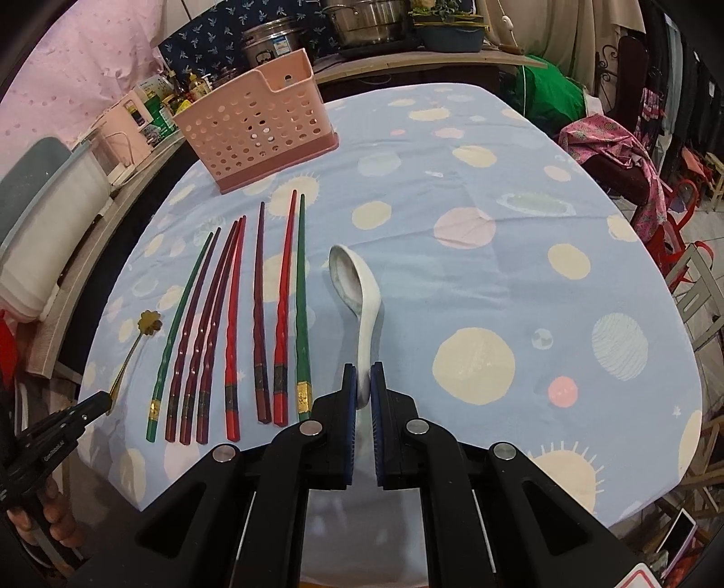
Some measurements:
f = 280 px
depth of point (x=206, y=191):
14.9 inches
extra depth of point (x=260, y=135) over point (x=569, y=301):
5.5 inches
lens-to-point (x=383, y=329) distance:
6.9 inches
point (x=308, y=346) depth from viewpoint:
7.1 inches
closer to viewer point (x=534, y=488) vs point (x=435, y=113):
point (x=534, y=488)
